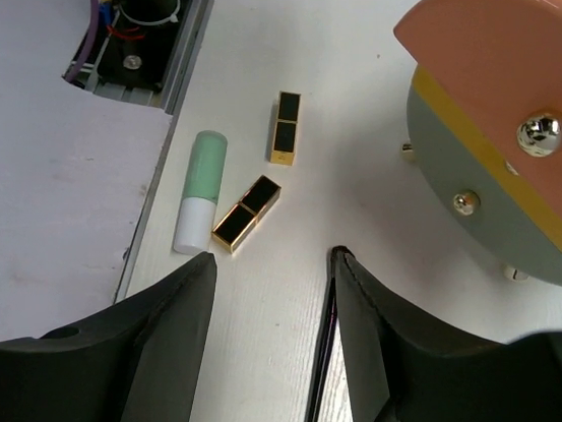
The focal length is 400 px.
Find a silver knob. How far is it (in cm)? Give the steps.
Pixel: (541, 133)
Endpoints: (540, 115), (540, 157)
Apparent size = 157 − 115 = 42 px
Real size ≈ 2.0 cm
Depth = focal length × real size / apparent size = 400 × 2.0 / 42 = 19.0 cm
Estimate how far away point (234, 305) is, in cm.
35.0
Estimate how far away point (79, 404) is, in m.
0.06
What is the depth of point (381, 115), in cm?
44.3
